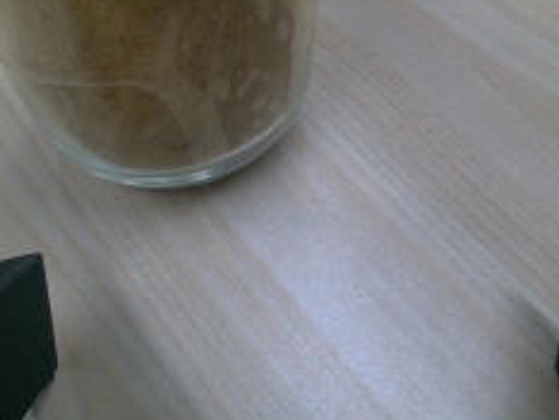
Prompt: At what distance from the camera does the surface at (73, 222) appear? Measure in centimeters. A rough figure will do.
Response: 14 cm

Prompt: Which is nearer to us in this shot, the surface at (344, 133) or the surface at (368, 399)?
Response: The surface at (368, 399)

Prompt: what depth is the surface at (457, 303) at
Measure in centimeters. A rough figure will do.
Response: 13 cm

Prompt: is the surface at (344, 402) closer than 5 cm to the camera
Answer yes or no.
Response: No

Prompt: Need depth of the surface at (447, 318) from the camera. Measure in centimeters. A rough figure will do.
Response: 13 cm

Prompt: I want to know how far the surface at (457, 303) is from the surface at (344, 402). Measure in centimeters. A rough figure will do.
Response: 4 cm

